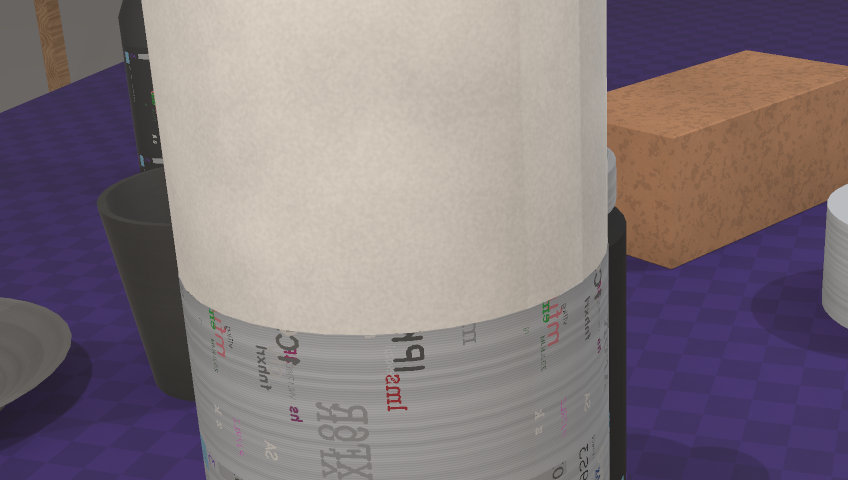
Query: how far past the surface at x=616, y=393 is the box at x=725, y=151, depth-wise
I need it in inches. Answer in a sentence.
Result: The additional distance from the camera to the box at x=725, y=151, beyond the surface at x=616, y=393, is 11.8 inches.
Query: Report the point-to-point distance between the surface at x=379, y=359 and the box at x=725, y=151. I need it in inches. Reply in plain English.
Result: Straight-line distance, the surface at x=379, y=359 to the box at x=725, y=151: 17.9 inches.
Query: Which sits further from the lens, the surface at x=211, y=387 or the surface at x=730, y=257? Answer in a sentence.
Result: In terms of distance to the camera, between the surface at x=730, y=257 and the surface at x=211, y=387 the larger belongs to the surface at x=730, y=257.
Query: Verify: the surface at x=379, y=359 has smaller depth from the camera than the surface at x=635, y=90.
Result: Yep.
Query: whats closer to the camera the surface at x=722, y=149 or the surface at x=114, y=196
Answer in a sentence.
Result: Of the surface at x=722, y=149 and the surface at x=114, y=196, the camera is closer to the surface at x=114, y=196.
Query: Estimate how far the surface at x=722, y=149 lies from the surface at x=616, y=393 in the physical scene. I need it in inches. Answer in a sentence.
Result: The distance separating the surface at x=616, y=393 and the surface at x=722, y=149 is roughly 12.8 inches.
